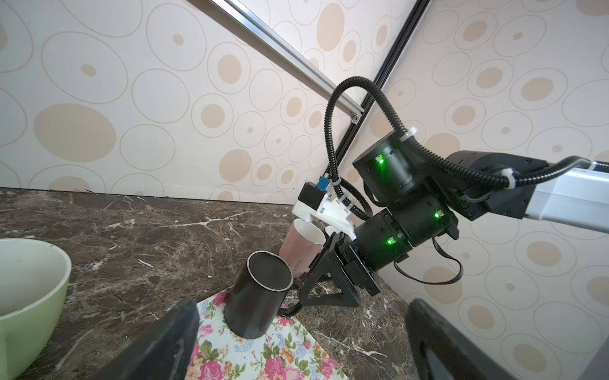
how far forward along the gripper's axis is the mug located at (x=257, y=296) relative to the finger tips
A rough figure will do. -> Around 15 centimeters forward.
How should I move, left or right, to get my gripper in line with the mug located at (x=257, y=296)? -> From what I can see, left.
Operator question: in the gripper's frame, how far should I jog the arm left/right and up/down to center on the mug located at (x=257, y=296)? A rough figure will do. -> Go 6 centimeters left and 18 centimeters down.
